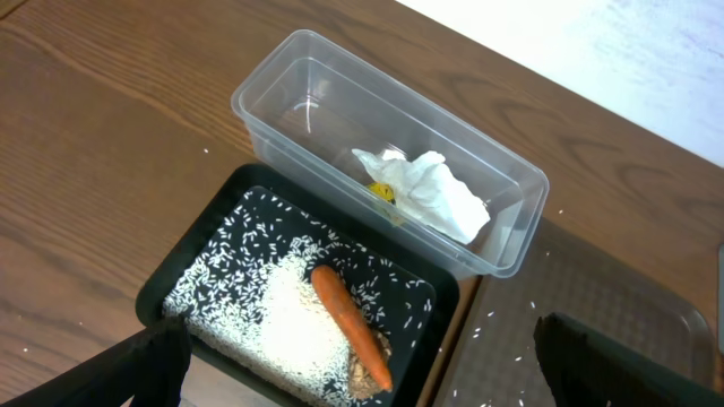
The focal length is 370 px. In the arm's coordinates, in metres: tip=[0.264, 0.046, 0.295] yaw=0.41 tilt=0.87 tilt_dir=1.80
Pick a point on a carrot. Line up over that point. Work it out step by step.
Carrot: pixel (333, 294)
Where the gripper would land: (299, 348)
Error right in the picture ≈ 0.027 m
Error up in the picture ≈ 0.049 m
Picture right, in the arm's axes = (cos(yaw), sin(yaw)) = (cos(0.41), sin(0.41)) = (0.917, 0.399)
Picture up, in the arm's axes = (-sin(yaw), cos(yaw)) = (-0.399, 0.917)
Move = error right * picture right + error up * picture up = 0.027 * (0.917, 0.399) + 0.049 * (-0.399, 0.917) = (0.005, 0.056) m
Goal = tip + move = (0.264, 0.046) + (0.005, 0.056) = (0.269, 0.102) m
Distance to move = sqrt(0.005^2 + 0.056^2) = 0.056 m
Lined up before the move (within 0.02 m)? 0.056 >= 0.02, so no
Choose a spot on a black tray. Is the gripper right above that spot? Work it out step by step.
Black tray: pixel (252, 175)
Where the gripper would land: (299, 348)
Error right in the picture ≈ -0.064 m
Error up in the picture ≈ 0.176 m
Picture right, in the arm's axes = (cos(yaw), sin(yaw)) = (cos(0.41), sin(0.41)) = (0.917, 0.399)
Picture up, in the arm's axes = (-sin(yaw), cos(yaw)) = (-0.399, 0.917)
Move = error right * picture right + error up * picture up = -0.064 * (0.917, 0.399) + 0.176 * (-0.399, 0.917) = (-0.129, 0.136) m
Goal = tip + move = (0.264, 0.046) + (-0.129, 0.136) = (0.135, 0.182) m
Distance to move = sqrt((-0.129)^2 + 0.136^2) = 0.187 m
Lined up (within 0.02 m)? 0.187 >= 0.02, so no
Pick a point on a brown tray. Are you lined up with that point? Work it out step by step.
Brown tray: pixel (571, 282)
Where the gripper would land: (299, 348)
Error right in the picture ≈ 0.328 m
Error up in the picture ≈ 0.079 m
Picture right, in the arm's axes = (cos(yaw), sin(yaw)) = (cos(0.41), sin(0.41)) = (0.917, 0.399)
Picture up, in the arm's axes = (-sin(yaw), cos(yaw)) = (-0.399, 0.917)
Move = error right * picture right + error up * picture up = 0.328 * (0.917, 0.399) + 0.079 * (-0.399, 0.917) = (0.269, 0.203) m
Goal = tip + move = (0.264, 0.046) + (0.269, 0.203) = (0.533, 0.249) m
Distance to move = sqrt(0.269^2 + 0.203^2) = 0.337 m
Lined up (within 0.02 m)? 0.337 >= 0.02, so no
